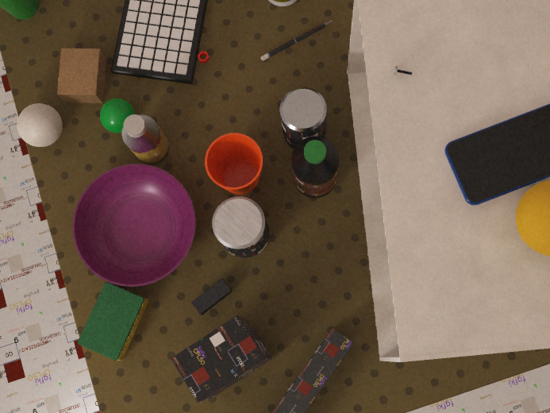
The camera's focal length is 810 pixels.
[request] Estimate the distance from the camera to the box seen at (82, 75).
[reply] ~1.25 m
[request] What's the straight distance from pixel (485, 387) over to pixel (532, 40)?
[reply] ~1.23 m
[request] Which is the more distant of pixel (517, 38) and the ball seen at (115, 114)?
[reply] The ball seen at (115, 114)
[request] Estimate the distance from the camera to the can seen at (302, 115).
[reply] ~1.13 m
